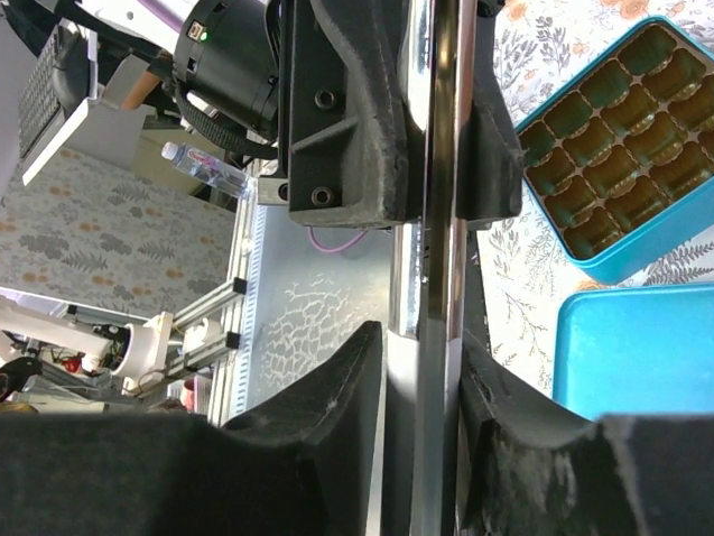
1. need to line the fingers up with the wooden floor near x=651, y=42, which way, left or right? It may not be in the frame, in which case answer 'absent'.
absent
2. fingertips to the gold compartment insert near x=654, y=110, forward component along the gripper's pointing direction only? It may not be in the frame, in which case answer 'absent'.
29.8 centimetres
